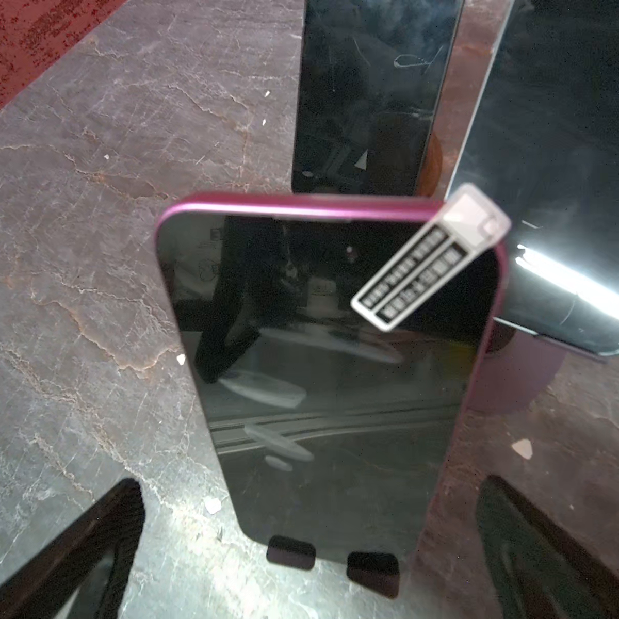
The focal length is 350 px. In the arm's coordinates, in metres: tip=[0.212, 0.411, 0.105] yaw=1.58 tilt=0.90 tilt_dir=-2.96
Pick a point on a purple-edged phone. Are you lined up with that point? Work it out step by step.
Purple-edged phone: pixel (330, 386)
Where the gripper would land if lowered vertically: (317, 493)
Error right in the image ≈ 0.011 m
Error up in the image ≈ 0.025 m
Image right, in the arm's axes = (cos(yaw), sin(yaw)) = (cos(1.58), sin(1.58)) = (-0.009, 1.000)
Image up, in the arm's axes = (-sin(yaw), cos(yaw)) = (-1.000, -0.009)
Move = error right * image right + error up * image up = 0.011 * (-0.009, 1.000) + 0.025 * (-1.000, -0.009) = (-0.025, 0.011) m
Target = tip + move = (0.212, 0.411) + (-0.025, 0.011) = (0.187, 0.422) m
Distance to move = sqrt((-0.025)^2 + 0.011^2) = 0.027 m
Lined up (within 0.02 m)? 0.027 >= 0.02, so no
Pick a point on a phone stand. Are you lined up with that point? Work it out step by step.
Phone stand: pixel (291, 553)
Where the gripper would land if lowered vertically: (317, 493)
Error right in the image ≈ -0.020 m
Error up in the image ≈ -0.024 m
Image right, in the arm's axes = (cos(yaw), sin(yaw)) = (cos(1.58), sin(1.58)) = (-0.009, 1.000)
Image up, in the arm's axes = (-sin(yaw), cos(yaw)) = (-1.000, -0.009)
Move = error right * image right + error up * image up = -0.020 * (-0.009, 1.000) + (-0.024) * (-1.000, -0.009) = (0.024, -0.020) m
Target = tip + move = (0.212, 0.411) + (0.024, -0.020) = (0.236, 0.391) m
Distance to move = sqrt(0.024^2 + (-0.020)^2) = 0.031 m
Lined up (within 0.02 m)? 0.031 >= 0.02, so no
